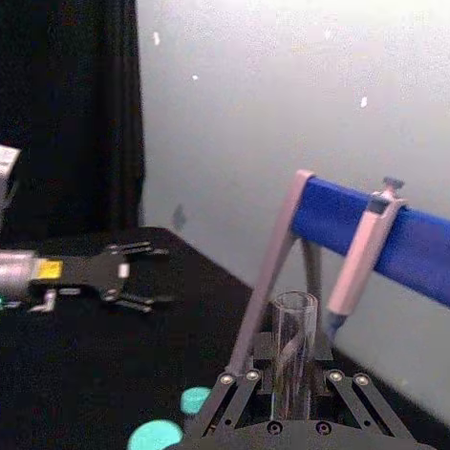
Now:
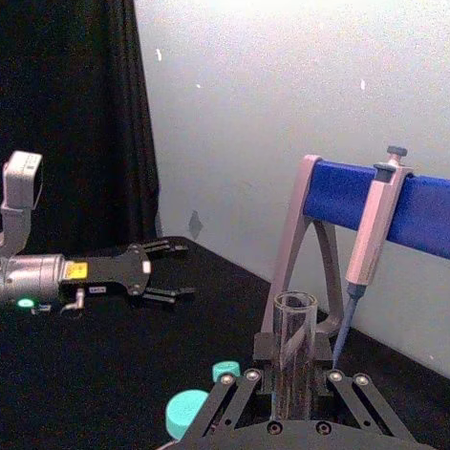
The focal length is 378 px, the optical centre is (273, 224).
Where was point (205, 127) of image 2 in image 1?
[199, 121]
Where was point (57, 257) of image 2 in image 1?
[29, 254]
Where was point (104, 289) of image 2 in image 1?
[76, 291]
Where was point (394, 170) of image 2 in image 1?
[388, 203]
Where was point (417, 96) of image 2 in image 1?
[418, 122]
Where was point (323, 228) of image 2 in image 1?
[309, 247]
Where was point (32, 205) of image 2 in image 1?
[3, 203]
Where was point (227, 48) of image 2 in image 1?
[229, 43]
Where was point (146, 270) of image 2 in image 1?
[123, 274]
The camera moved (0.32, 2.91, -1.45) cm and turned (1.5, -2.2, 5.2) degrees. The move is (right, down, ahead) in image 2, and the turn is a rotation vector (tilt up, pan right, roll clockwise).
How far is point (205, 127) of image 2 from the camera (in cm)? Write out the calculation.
Match in image 1: (199, 121)
Lens distortion: small
Without the rotation = (199, 121) rotated by (-1.5, 2.2, -5.2) degrees = (206, 139)
Parallax in y = 139 − 127 = 12 px
Pixels from centre = 139 − 224 = -85 px
Depth = (focal length × move down − pixels from centre × move ahead) / parallax = (378 × 2.91 − (-85) × (-1.45)) / 12 = (1099.98 − 123.25) / 12 = 976.73 / 12 = 81.4 cm
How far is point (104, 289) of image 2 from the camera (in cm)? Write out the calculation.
Match in image 1: (76, 291)
Lens distortion: small
Without the rotation = (76, 291) rotated by (-1.5, 2.2, -5.2) degrees = (100, 317)
Parallax in y = 317 − 289 = 28 px
Pixels from centre = 317 − 224 = 93 px
Depth = (focal length × move down − pixels from centre × move ahead) / parallax = (378 × 2.91 − 93 × (-1.45)) / 28 = (1099.98 − (-134.85)) / 28 = 1234.83 / 28 = 44.1 cm
